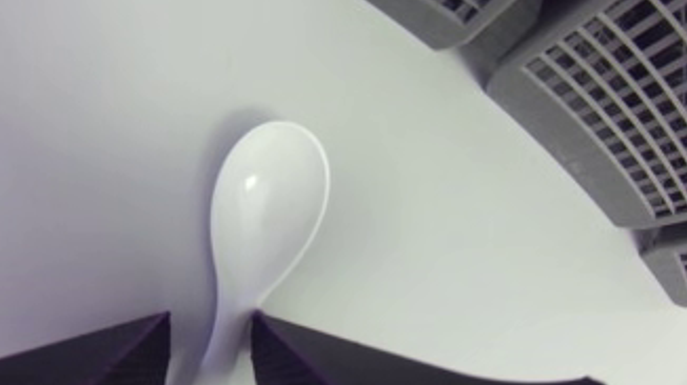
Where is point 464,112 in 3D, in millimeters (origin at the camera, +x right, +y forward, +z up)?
(40, 151, 25)

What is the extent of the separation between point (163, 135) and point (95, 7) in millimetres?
46

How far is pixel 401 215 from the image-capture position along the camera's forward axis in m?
0.136

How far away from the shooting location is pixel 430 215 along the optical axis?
0.139 metres

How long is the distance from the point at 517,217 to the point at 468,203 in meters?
0.020

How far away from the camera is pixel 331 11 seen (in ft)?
0.467

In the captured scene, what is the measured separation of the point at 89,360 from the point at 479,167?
0.124 m

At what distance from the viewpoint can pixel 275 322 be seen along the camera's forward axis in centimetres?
9.5

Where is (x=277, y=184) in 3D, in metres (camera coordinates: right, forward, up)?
(-0.017, 0.123, 0.002)

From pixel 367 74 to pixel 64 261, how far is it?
0.329ft

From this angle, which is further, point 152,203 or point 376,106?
point 376,106

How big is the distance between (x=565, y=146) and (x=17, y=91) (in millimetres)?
172

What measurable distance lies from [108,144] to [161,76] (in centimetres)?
2.4

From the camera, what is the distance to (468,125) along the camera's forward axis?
0.151 metres

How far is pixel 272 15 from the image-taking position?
0.443ft

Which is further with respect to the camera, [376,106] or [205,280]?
[376,106]

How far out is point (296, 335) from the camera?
0.274 ft

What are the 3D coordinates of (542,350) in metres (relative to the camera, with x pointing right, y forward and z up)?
(0.070, 0.146, -0.051)

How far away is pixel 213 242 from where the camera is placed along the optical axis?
11.4cm

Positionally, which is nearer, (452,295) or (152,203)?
(152,203)

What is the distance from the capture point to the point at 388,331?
0.128 m
